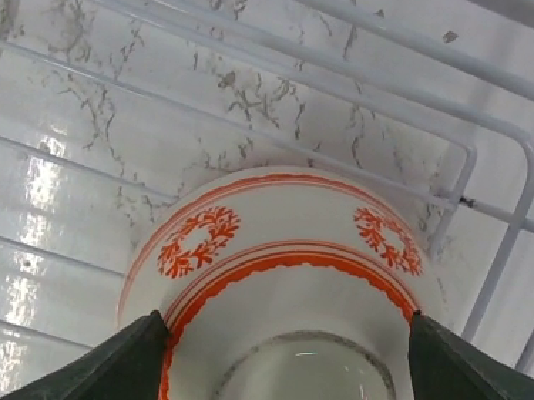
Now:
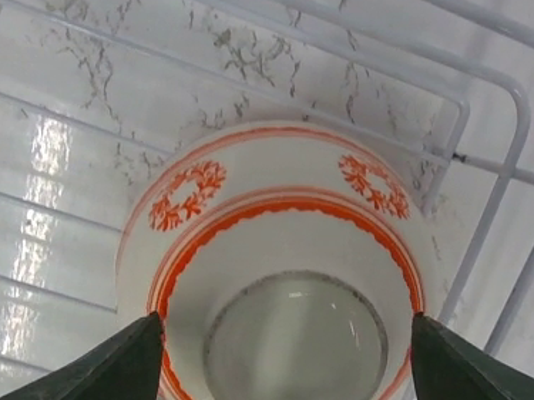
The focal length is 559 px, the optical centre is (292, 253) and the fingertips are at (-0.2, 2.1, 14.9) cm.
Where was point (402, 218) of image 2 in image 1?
[415, 275]
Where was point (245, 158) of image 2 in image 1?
[259, 207]
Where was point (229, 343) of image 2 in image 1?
out of view
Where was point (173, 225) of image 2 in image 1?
[182, 272]
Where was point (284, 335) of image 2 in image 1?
[292, 399]
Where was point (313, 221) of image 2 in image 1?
[327, 278]
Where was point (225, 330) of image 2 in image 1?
[232, 388]
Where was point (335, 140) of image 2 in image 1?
[348, 189]
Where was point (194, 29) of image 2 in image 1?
[198, 70]
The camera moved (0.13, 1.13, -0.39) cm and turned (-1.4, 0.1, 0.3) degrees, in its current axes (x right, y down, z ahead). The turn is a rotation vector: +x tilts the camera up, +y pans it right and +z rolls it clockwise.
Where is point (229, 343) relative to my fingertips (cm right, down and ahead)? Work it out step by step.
Same point in image 1: out of view, so can't triangulate
Estimated depth ≈ 14.1 cm
Right of the camera = (x - centre x) × depth / focal length = (229 - 292) × 14.1 / 559 = -1.6 cm
Down from the camera = (y - centre y) × depth / focal length = (343 - 253) × 14.1 / 559 = 2.3 cm
Offset = (right, down, depth) - fingertips = (-1.6, 2.3, 14.1) - (-0.2, 2.1, 14.9) = (-1.4, 0.2, -0.8) cm
Is that point where the fingertips would close? yes
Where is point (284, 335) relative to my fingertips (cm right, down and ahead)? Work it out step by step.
Same point in image 1: (292, 399)
Lens distortion: small
Corrected for the turn = (292, 399) rotated by (1.4, -0.1, -0.3) degrees = (292, 384)
Parallax in y = 384 - 335 = 49 px
Pixels from centre = 384 - 253 = 131 px
Depth = (focal length × move down - pixels from centre × move ahead) / parallax = (559 × 1.13 - 131 × (-0.39)) / 49 = (631.67 - (-51.09)) / 49 = 682.76 / 49 = 13.9 cm
Right of the camera = (x - centre x) × depth / focal length = (284 - 292) × 13.9 / 559 = -0.2 cm
Down from the camera = (y - centre y) × depth / focal length = (335 - 253) × 13.9 / 559 = 2.0 cm
Offset = (right, down, depth) - fingertips = (-0.2, 2.0, 13.9) - (-0.2, 2.1, 14.9) = (0.0, -0.1, -1.0) cm
Is that point where the fingertips would close? yes
